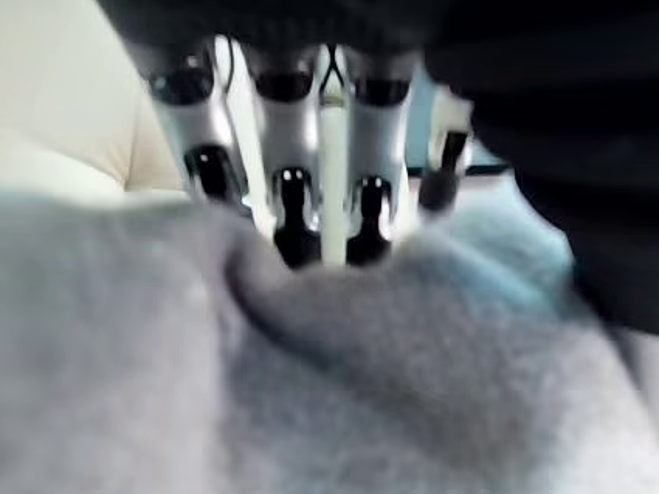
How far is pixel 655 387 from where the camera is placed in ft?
0.242

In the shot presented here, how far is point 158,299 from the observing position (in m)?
0.072

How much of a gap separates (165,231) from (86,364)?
23 millimetres

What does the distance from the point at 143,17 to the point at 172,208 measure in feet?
0.092

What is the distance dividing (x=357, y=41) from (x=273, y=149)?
0.255 feet

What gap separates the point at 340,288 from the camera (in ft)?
0.267

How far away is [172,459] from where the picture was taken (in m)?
0.062

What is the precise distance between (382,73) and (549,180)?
76 mm

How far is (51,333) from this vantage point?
0.221 feet

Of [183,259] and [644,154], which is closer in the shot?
[644,154]

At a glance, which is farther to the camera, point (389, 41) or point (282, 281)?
point (282, 281)

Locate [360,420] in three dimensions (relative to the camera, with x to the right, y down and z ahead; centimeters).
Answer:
(0.5, 2.8, 7.4)

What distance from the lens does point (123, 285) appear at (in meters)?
0.071

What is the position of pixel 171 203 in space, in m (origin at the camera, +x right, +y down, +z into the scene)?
(-0.027, -0.007, 0.083)

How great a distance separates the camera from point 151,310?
0.232 feet

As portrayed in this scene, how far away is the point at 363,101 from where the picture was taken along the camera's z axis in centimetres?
13.9

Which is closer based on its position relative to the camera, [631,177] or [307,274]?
[631,177]

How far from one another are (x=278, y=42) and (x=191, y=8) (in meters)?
0.012

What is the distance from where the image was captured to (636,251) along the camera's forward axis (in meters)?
0.060

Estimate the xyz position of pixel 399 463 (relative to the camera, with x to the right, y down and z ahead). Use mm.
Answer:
(11, 34, 70)
